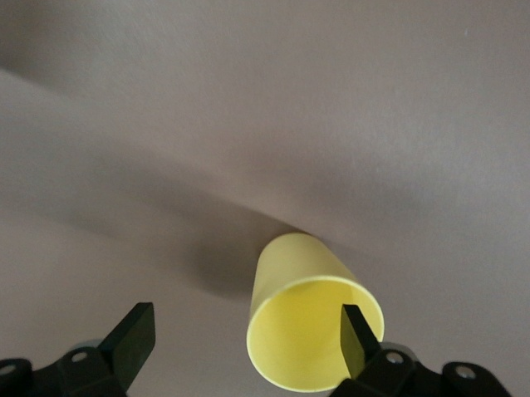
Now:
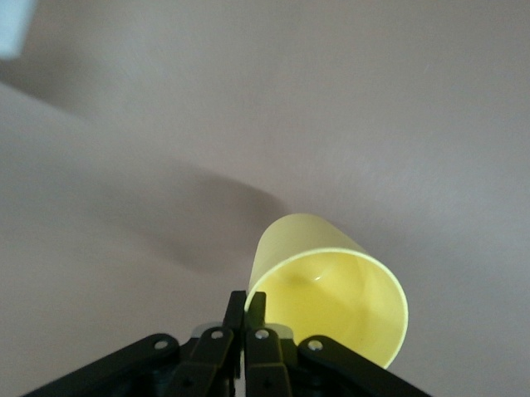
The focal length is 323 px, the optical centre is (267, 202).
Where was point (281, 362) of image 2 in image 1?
on the gripper
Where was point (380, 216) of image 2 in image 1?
[399, 206]
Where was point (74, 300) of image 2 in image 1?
[63, 295]
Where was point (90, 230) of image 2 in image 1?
[74, 222]
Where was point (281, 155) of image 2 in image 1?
[288, 138]
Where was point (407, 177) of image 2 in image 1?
[432, 162]
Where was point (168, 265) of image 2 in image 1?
[162, 259]
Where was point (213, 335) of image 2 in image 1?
on the gripper
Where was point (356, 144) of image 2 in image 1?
[376, 124]
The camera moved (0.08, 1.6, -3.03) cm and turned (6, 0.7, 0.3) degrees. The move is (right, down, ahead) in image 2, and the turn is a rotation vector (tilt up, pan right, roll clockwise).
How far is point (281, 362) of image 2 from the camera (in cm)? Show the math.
Match in image 1: it moves with the camera, so can't triangulate
Depth by eye ≈ 9.7 cm
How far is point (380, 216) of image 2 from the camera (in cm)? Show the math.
Match in image 1: (399, 206)
Lens distortion: small
With the camera's turn undone = (399, 206) rotated by (-6, -0.7, -0.3) degrees = (395, 239)
Shift in y = 239 - 216 = 23 px
Pixels from centre = 239 - 202 = 37 px
Depth = (focal length × move down - pixels from centre × move ahead) / shift = (323 × 1.6 - 37 × (-3.03)) / 23 = (516.8 - (-112.11)) / 23 = 628.91 / 23 = 27.3 cm
